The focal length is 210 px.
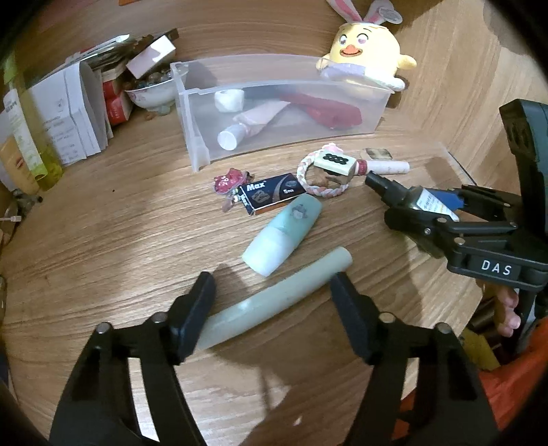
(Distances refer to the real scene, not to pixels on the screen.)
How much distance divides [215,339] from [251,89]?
17.5cm

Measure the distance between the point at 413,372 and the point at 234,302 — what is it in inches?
5.32

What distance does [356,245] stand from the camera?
0.149 metres

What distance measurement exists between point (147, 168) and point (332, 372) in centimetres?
23.2

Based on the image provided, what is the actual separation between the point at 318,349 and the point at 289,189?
0.119m

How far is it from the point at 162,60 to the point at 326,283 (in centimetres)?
35.2

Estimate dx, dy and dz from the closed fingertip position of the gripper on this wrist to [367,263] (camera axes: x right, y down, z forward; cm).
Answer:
(6.9, -0.4, 1.0)

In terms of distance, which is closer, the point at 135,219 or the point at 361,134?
the point at 135,219

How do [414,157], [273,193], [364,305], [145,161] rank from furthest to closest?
[414,157]
[145,161]
[273,193]
[364,305]

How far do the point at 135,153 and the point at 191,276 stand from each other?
0.175 metres

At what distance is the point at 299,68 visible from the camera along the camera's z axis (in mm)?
285

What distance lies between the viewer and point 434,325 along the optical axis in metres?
0.111

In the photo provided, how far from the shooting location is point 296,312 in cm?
11.8

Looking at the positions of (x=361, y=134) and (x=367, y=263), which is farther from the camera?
(x=361, y=134)

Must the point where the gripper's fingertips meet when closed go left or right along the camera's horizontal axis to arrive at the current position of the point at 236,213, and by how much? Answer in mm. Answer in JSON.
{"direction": "left", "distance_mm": 28}

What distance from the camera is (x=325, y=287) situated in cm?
12.7

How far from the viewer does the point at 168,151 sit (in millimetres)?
201

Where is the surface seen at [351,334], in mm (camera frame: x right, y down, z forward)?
(33, 48, 77)

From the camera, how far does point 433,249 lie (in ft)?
0.393

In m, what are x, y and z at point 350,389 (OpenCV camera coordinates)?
(0.045, 0.098, 0.088)

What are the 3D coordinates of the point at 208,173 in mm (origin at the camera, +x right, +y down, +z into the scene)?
(-60, -44, 183)

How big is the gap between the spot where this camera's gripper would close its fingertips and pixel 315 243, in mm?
40

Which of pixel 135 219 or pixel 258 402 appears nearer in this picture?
pixel 258 402

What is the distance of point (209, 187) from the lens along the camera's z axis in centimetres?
17.2

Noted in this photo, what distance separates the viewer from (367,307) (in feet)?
0.259

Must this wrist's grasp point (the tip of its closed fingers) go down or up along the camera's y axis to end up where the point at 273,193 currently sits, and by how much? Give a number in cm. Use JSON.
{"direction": "up", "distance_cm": 5.7}

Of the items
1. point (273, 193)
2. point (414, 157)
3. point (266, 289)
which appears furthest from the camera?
point (414, 157)
